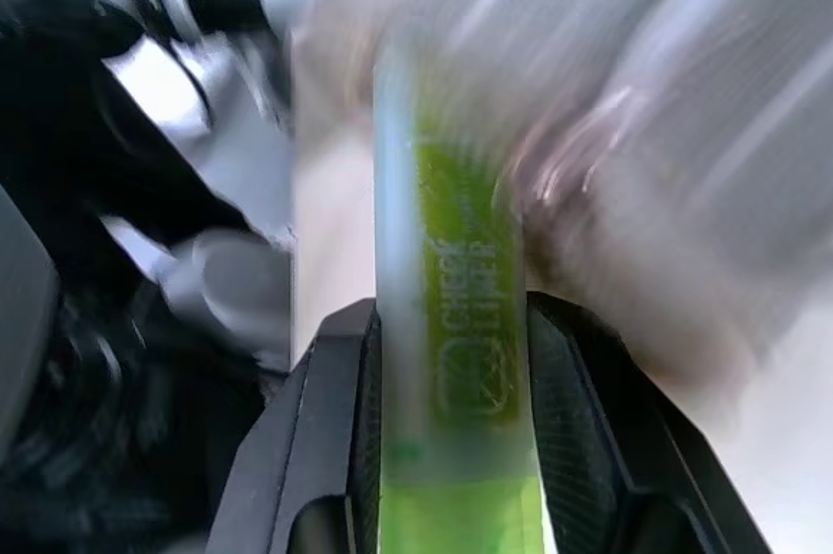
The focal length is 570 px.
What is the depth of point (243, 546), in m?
0.055
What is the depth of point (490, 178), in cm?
9.6
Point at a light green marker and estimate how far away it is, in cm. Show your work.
Position in the image: (460, 508)
Endpoints: (383, 327), (525, 325)
Apparent size = sqrt((525 - 383)^2 + (327 - 325)^2) = 142 px
Real size: about 2.3 cm
Depth = focal length * real size / apparent size = 570 * 2.3 / 142 = 9.2 cm
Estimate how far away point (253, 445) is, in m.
0.063
